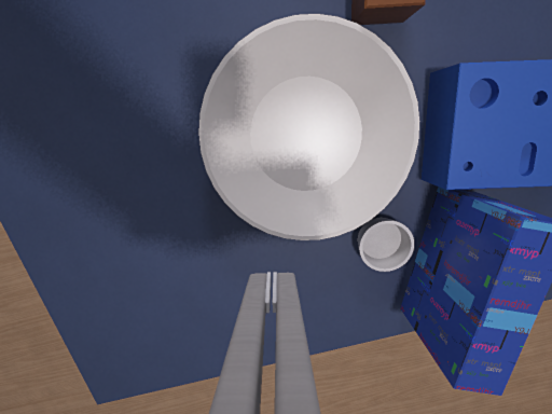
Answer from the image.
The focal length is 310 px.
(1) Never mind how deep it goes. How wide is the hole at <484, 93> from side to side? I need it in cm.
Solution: About 1.7 centimeters
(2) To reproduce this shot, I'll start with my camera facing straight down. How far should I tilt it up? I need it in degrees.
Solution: About 15 degrees
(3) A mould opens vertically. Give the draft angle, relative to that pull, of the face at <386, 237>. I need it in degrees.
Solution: About 90 degrees
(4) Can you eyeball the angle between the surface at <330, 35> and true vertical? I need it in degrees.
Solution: About 51 degrees
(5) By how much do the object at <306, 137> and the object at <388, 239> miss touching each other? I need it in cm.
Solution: About 1.0 centimeters
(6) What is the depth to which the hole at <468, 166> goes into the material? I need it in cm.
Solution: About 0.5 centimeters
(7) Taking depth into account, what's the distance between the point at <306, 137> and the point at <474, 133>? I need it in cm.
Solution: About 10.3 centimeters
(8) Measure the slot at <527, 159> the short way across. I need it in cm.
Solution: About 0.9 centimeters
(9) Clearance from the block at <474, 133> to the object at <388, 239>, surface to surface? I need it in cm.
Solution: About 3.4 centimeters
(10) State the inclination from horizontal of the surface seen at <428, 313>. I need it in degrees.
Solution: About 90 degrees
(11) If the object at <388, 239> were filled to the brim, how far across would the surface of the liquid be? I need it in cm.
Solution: About 3.5 centimeters
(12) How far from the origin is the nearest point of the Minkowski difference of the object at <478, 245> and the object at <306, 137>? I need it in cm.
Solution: About 3.5 centimeters
